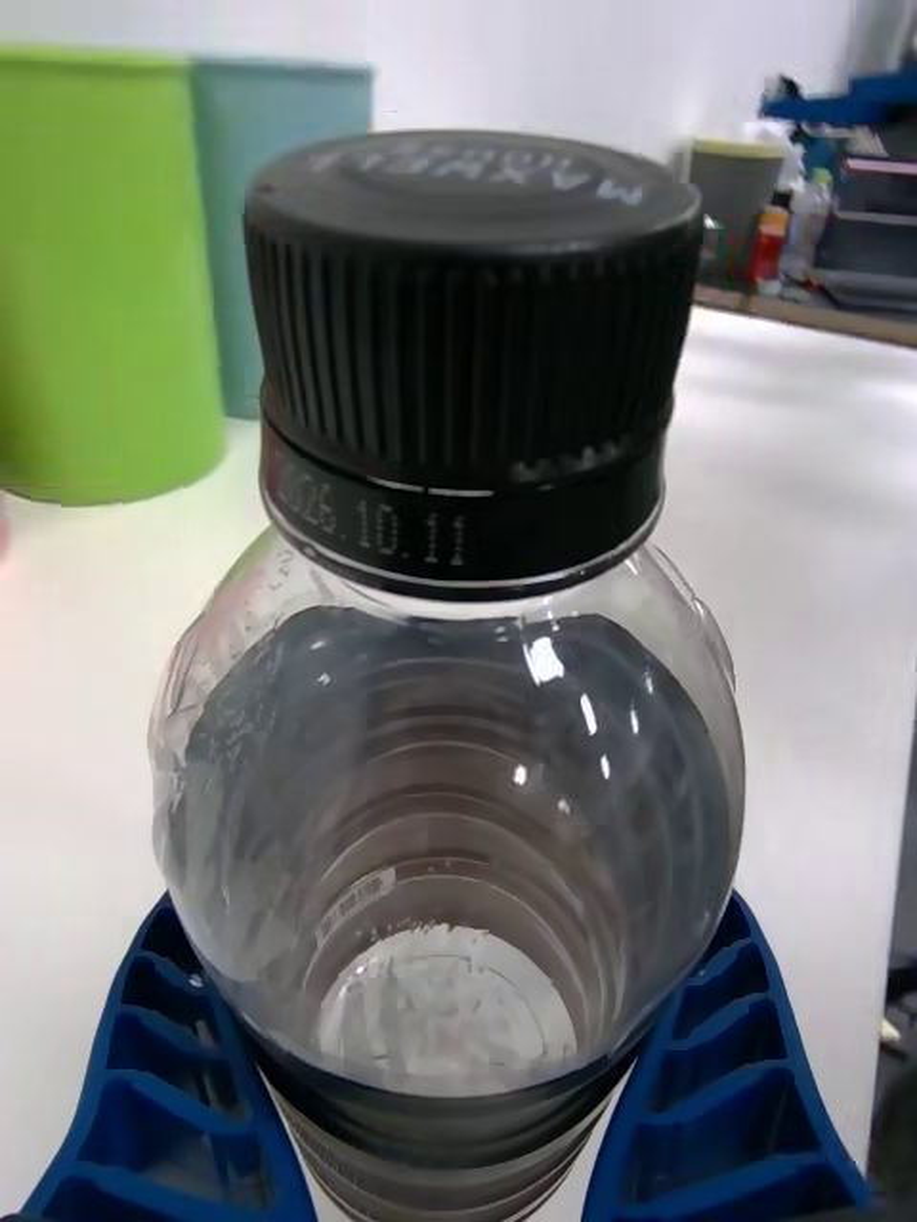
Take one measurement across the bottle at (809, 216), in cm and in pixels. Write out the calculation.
True size ≈ 22.5 cm
Opposite edges: (797, 278), (819, 170)
Apparent size = sqrt((819 - 797)^2 + (278 - 170)^2) = 110 px
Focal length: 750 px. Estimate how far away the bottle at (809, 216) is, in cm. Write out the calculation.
Depth = focal length * true size / apparent size = 750 * 22.5 / 110 = 153.4 cm
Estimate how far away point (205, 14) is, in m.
0.56
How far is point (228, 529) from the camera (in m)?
0.45
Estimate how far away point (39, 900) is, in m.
0.25
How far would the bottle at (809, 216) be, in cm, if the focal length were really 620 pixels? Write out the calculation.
Depth = focal length * true size / apparent size = 620 * 22.5 / 110 = 126.8 cm
